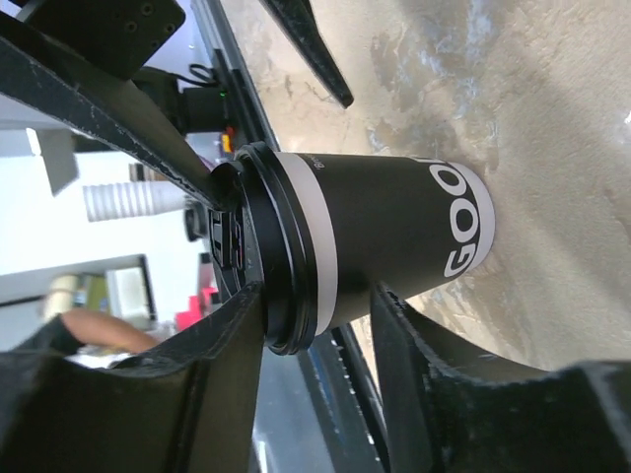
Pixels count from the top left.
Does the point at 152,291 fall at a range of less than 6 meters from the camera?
Yep.
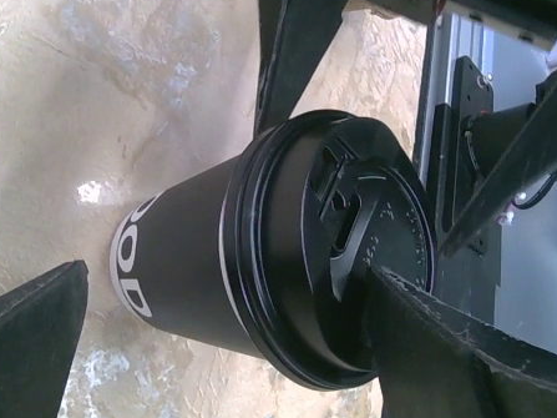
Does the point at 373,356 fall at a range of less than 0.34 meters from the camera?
Yep.
